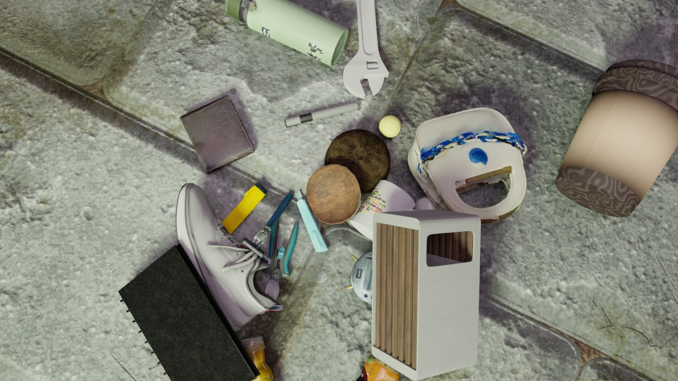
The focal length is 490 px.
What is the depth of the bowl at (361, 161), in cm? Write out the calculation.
Edge pixels: (334, 138), (386, 178)
Actual span: about 11.7 cm
Span in the image = sqrt((386 - 334)^2 + (178 - 138)^2) = 66 px
Distance from the camera = focal length * actual span / span in the image = 490 * 11.7 / 66 = 86.9 cm
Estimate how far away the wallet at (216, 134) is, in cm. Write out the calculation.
Edge pixels: (204, 105), (230, 163)
Actual span: about 11.6 cm
Span in the image = sqrt((230 - 204)^2 + (163 - 105)^2) = 64 px
Distance from the camera = focal length * actual span / span in the image = 490 * 11.6 / 64 = 88.8 cm
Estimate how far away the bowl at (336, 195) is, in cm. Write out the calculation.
Edge pixels: (333, 164), (333, 225)
Actual span: about 10.6 cm
Span in the image = 225 - 164 = 61 px
Distance from the camera = focal length * actual span / span in the image = 490 * 10.6 / 61 = 85.1 cm
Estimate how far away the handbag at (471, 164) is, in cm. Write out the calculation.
Edge pixels: (408, 165), (523, 165)
Actual span: about 19.6 cm
Span in the image = 523 - 408 = 115 px
Distance from the camera = focal length * actual span / span in the image = 490 * 19.6 / 115 = 83.5 cm
